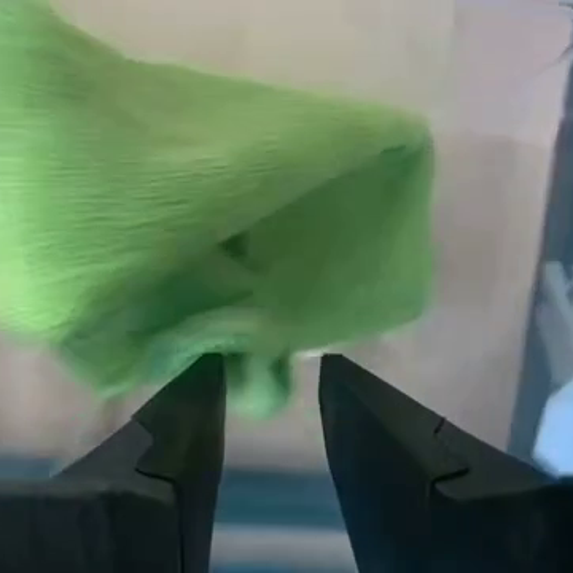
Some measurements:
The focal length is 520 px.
the green towel at [180, 239] depth along approach from the gripper tips (centimeters) ... 2
the green towel at [180, 239] lateral position vs fingertips (centimeters) ... 2 to the left
Hand cam up/down from the tool axis for the green towel at [180, 239] ... up
